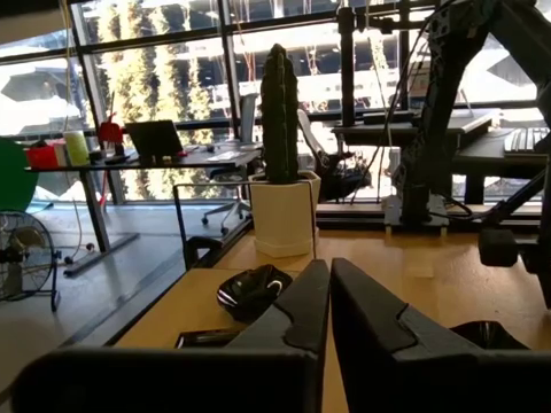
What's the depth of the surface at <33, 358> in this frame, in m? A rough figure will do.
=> 1.87 m
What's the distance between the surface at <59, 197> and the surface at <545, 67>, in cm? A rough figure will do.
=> 409 cm
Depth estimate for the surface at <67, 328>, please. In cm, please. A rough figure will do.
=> 210 cm
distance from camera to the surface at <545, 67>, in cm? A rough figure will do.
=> 40 cm
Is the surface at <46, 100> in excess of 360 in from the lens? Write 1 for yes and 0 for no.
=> 0
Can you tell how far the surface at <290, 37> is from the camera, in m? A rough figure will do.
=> 3.13 m
